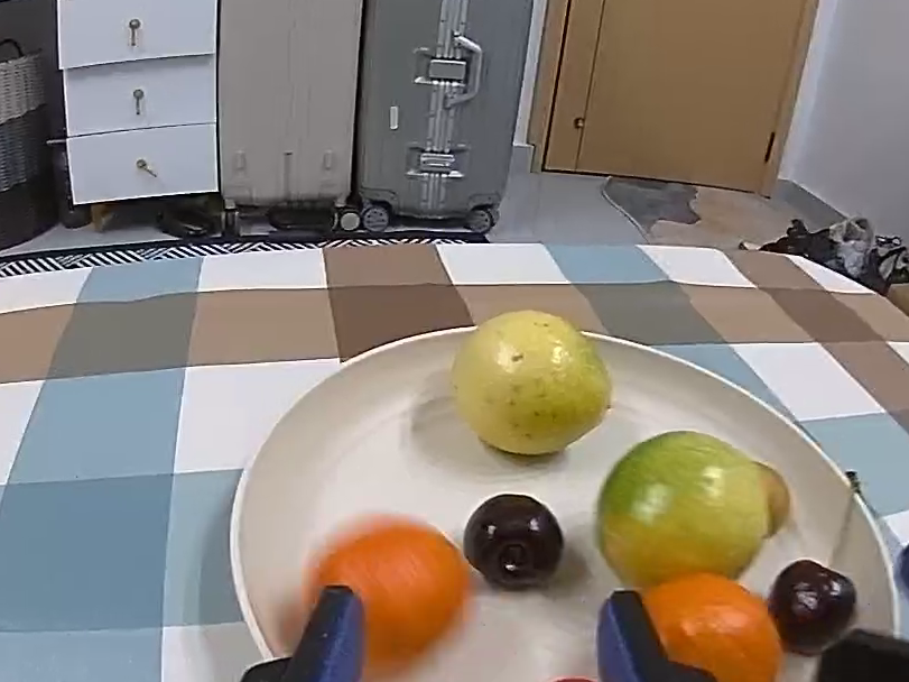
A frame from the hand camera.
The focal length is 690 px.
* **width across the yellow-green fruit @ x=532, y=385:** 0.05 m
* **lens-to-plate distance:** 0.23 m
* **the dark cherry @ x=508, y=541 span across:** 0.03 m
